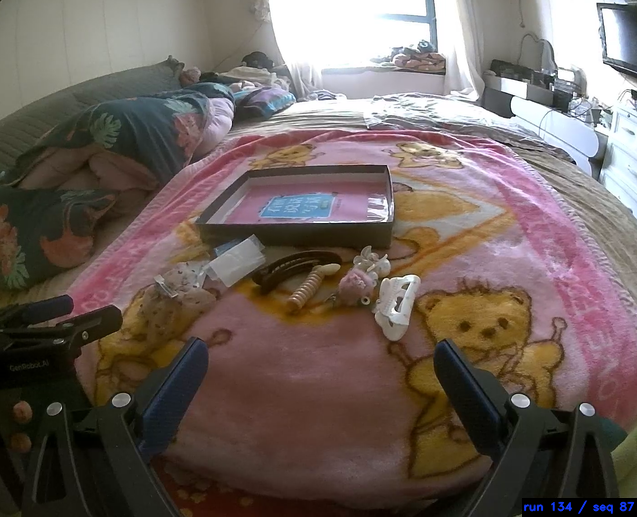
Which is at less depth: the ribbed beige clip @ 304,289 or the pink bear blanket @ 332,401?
The pink bear blanket.
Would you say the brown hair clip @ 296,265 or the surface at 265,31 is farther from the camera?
The surface at 265,31.
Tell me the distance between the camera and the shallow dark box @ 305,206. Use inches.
About 18.8 inches.
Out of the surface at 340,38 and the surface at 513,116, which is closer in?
The surface at 513,116.
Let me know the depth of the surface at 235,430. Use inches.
About 8.2 inches.
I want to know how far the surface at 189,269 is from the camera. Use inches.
About 13.3 inches.
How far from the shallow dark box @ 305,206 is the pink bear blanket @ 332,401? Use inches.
About 13.4 inches.
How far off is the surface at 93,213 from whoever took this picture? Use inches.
About 19.4 inches.
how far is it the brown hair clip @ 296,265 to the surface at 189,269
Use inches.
About 5.6 inches.
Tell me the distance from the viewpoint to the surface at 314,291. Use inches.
About 12.1 inches.
